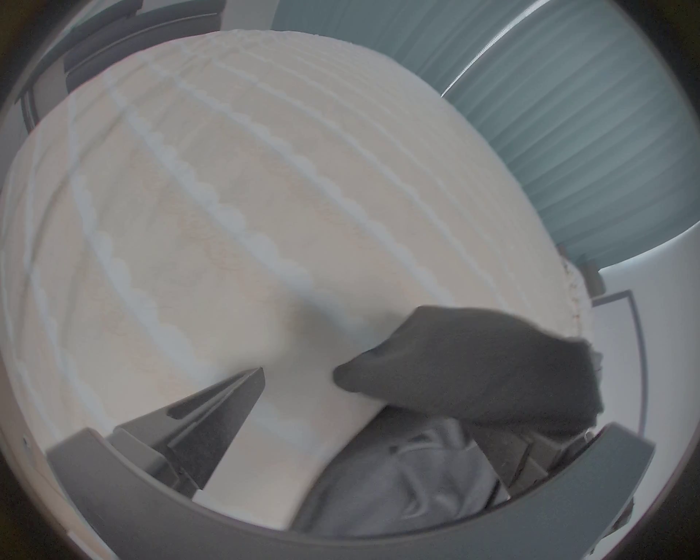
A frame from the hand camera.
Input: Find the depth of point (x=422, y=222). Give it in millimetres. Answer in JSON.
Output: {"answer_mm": 182}
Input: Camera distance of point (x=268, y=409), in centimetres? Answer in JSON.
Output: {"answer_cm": 9}
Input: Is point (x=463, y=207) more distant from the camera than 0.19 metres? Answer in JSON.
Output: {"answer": true}
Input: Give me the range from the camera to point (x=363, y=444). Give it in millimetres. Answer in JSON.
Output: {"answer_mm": 96}
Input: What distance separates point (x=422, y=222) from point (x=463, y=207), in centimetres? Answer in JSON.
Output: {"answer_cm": 11}
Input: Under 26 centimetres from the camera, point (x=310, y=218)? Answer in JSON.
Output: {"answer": true}
